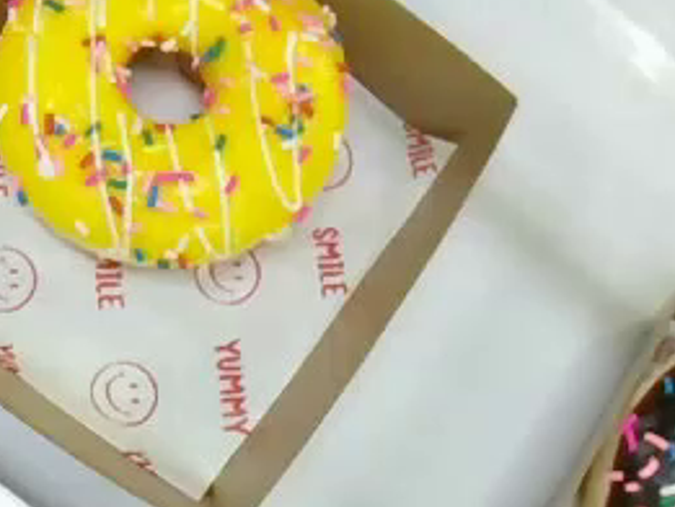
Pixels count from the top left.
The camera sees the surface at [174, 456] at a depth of 9.2 in.
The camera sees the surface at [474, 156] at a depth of 9.7 in.
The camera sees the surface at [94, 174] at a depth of 8.5 in.
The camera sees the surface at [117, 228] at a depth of 8.6 in.
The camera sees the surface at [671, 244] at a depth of 11.3 in.
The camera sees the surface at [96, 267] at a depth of 9.4 in.
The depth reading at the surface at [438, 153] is 10.5 in.
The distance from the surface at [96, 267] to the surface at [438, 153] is 4.0 in.
